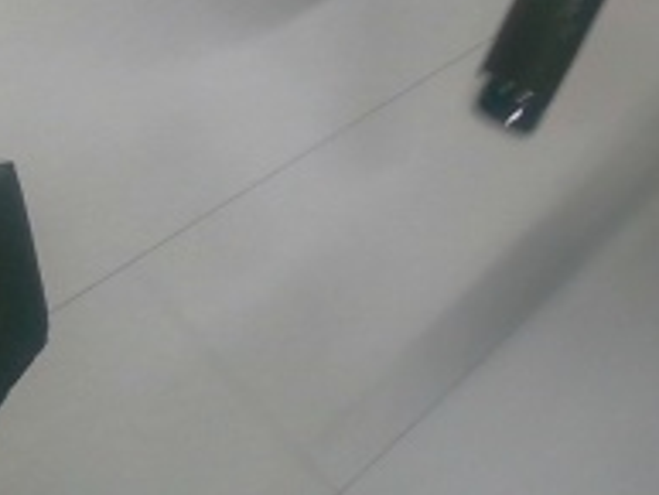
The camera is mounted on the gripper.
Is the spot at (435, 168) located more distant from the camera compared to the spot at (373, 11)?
no

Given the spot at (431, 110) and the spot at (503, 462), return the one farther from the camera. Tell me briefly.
The spot at (431, 110), it's more distant.

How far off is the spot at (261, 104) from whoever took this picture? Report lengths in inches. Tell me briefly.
10.6 in, roughly.

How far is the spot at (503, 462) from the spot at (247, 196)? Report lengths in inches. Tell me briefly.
Roughly 4.6 in in a straight line.

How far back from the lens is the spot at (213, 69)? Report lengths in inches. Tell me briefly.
Estimated at 10.8 in.

